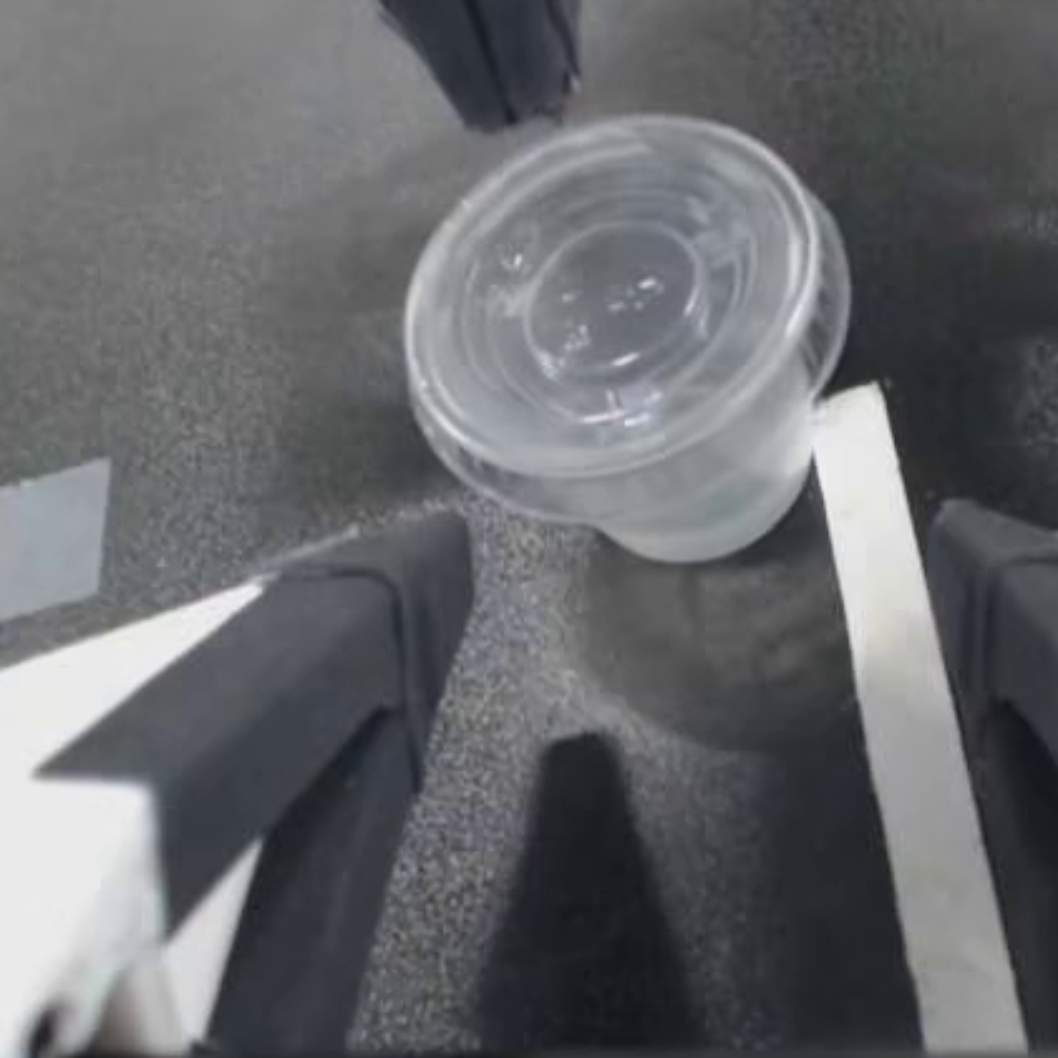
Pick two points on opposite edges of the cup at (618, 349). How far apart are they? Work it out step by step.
Actual size ≈ 4.0 cm
Edge pixels: (558, 521), (699, 122)
Size in the image = √((699 − 558)² + (521 − 122)²) = 423 px
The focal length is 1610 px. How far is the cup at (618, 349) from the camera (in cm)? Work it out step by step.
Depth = focal length × actual size / size in the image = 1610 × 4.0 / 423 = 15.2 cm
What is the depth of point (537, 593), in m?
0.180
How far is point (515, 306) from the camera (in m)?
0.151
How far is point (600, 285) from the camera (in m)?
0.149
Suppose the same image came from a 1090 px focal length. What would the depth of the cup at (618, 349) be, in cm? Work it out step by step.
Depth = focal length × actual size / size in the image = 1090 × 4.0 / 423 = 10.3 cm
